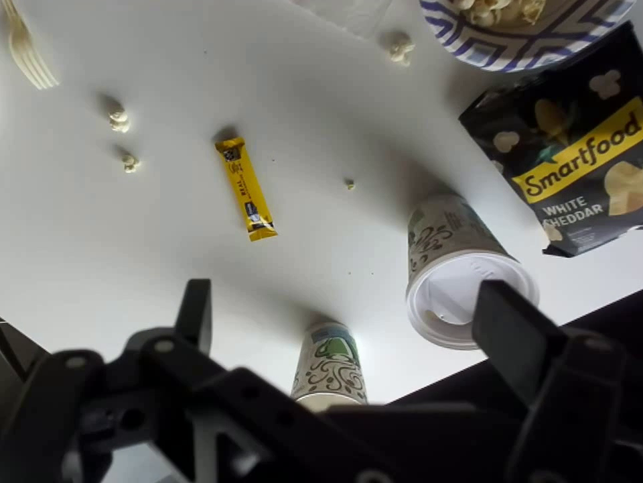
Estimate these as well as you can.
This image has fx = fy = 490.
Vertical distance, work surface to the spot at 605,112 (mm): 48
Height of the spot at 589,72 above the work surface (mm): 33
